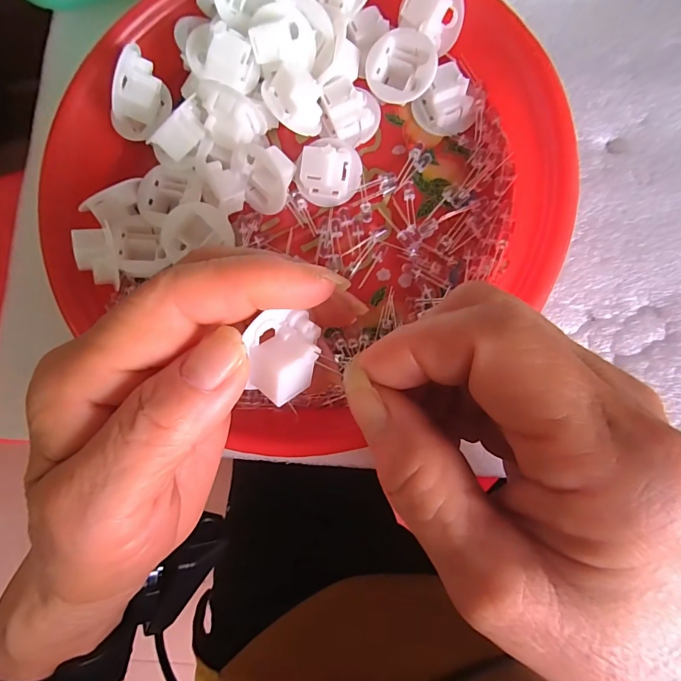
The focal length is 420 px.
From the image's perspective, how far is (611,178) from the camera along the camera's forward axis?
0.197 metres

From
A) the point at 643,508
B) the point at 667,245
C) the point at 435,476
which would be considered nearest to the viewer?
the point at 643,508

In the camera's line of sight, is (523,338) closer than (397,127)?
Yes

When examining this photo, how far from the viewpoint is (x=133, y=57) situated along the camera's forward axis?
18.7 centimetres

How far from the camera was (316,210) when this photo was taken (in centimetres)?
20.7

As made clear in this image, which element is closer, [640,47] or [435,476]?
[435,476]

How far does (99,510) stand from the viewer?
3.93 inches

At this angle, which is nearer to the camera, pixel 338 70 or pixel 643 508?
pixel 643 508

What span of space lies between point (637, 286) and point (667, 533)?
0.147 meters

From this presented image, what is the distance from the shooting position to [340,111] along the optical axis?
200 mm

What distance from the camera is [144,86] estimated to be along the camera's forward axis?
0.192 m

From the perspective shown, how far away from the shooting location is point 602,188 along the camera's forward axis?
0.643 ft

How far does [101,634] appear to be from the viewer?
0.526 ft

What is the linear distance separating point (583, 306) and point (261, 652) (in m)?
0.309

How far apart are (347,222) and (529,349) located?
135 mm

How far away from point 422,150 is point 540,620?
0.625 ft

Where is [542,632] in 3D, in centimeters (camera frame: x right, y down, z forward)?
(4.5, 6.4, 9.2)

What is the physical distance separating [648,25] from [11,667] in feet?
1.260

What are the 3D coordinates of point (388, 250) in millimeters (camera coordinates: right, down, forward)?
(23, -43, 199)

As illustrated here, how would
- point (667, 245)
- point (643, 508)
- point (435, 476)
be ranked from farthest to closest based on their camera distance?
point (667, 245) → point (435, 476) → point (643, 508)

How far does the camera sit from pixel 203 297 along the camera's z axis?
107 millimetres

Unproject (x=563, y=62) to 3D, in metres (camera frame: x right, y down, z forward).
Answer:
(0.111, -0.138, 0.206)

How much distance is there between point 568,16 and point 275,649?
1.379ft
